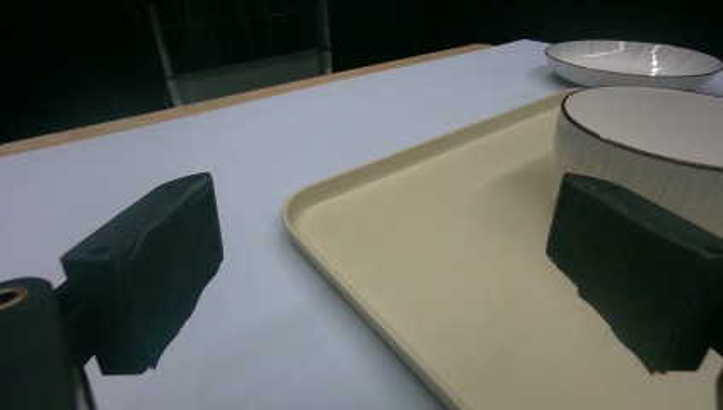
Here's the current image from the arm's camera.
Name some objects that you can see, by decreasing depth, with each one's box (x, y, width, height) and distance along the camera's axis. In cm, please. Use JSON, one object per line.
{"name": "white bowl", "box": [546, 41, 177, 48], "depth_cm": 48.8}
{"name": "beige tray", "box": [283, 92, 440, 318], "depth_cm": 21.6}

